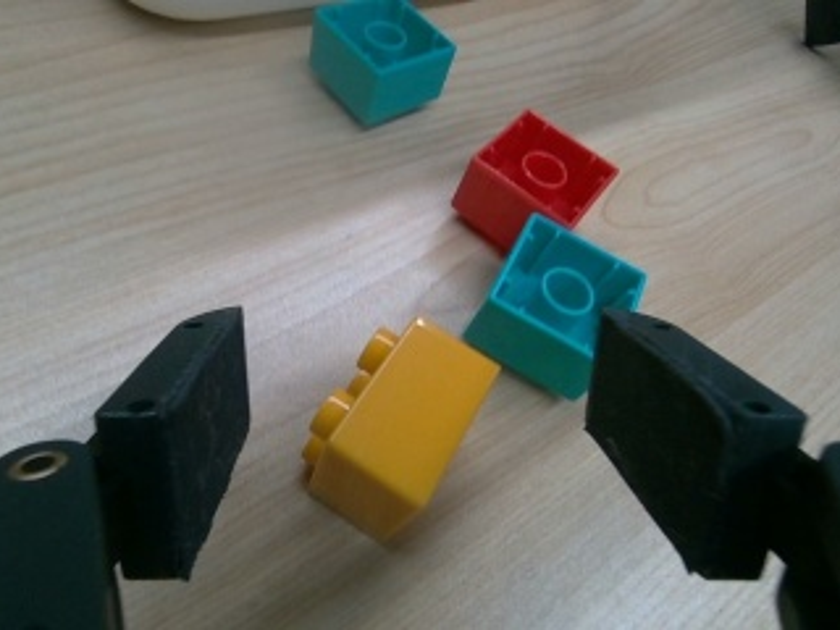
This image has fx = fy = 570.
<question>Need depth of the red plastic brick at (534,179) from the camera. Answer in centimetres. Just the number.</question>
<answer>15.0</answer>
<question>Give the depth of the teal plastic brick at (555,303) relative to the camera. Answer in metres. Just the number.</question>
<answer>0.130</answer>
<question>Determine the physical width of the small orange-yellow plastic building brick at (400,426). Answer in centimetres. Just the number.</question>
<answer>2.2</answer>
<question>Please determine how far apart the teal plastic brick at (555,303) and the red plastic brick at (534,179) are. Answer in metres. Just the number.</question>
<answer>0.039</answer>
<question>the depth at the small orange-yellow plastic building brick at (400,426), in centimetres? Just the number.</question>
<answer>9.8</answer>
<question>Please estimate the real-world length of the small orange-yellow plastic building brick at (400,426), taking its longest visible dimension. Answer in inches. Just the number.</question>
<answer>1.6</answer>
